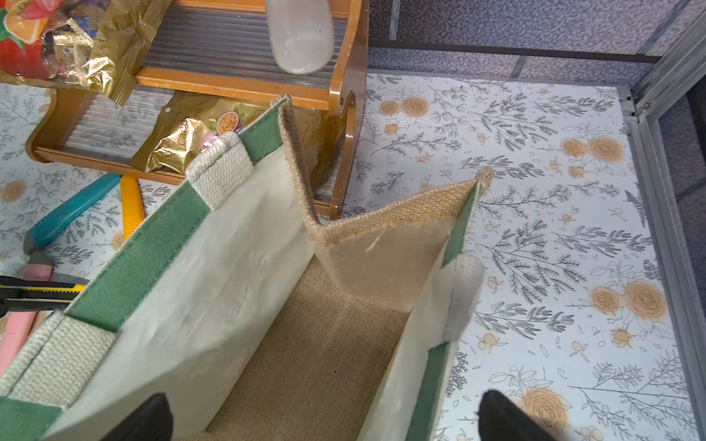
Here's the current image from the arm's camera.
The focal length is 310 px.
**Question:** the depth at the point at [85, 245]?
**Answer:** approximately 406 mm

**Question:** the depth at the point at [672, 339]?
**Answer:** approximately 375 mm

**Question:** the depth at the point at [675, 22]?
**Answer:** approximately 472 mm

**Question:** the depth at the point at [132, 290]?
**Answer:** approximately 168 mm

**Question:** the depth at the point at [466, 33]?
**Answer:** approximately 512 mm

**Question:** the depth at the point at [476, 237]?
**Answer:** approximately 423 mm

